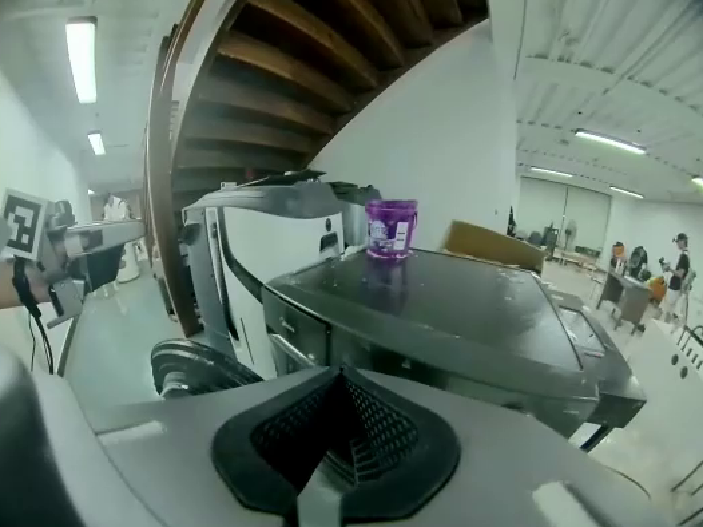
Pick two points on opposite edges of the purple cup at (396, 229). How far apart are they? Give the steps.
Real size ≈ 13.6 cm
Endpoints: (368, 229), (413, 229)
Size in the image = 413 - 368 = 45 px
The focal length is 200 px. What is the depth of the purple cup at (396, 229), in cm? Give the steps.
Depth = focal length * real size / size in the image = 200 * 13.6 / 45 = 60.4 cm
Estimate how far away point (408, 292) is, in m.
0.384
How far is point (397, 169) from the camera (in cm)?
147.2
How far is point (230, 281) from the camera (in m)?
0.690
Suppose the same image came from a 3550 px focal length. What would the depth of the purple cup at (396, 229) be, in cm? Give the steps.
Depth = focal length * real size / size in the image = 3550 * 13.6 / 45 = 1072.9 cm
